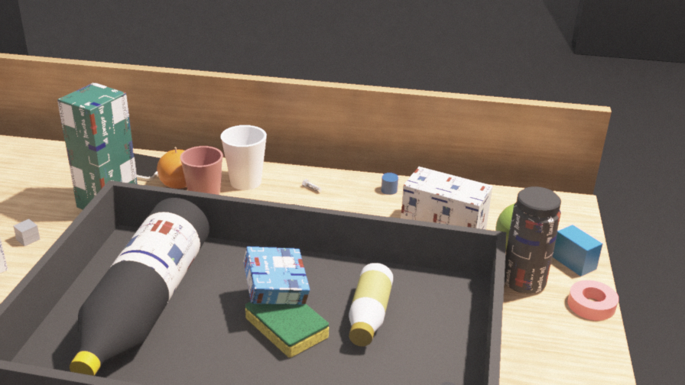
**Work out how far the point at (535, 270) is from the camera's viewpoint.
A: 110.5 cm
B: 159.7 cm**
A: 110.5 cm

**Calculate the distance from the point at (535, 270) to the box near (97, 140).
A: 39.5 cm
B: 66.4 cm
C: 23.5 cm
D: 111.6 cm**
B: 66.4 cm

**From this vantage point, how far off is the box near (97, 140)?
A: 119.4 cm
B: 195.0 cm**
A: 119.4 cm

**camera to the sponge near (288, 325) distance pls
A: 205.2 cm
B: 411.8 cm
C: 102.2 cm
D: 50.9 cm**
C: 102.2 cm

